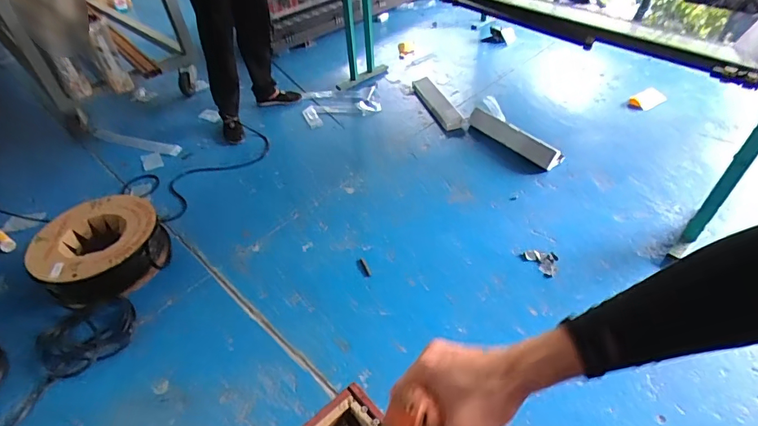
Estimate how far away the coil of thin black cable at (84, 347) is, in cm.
148.1
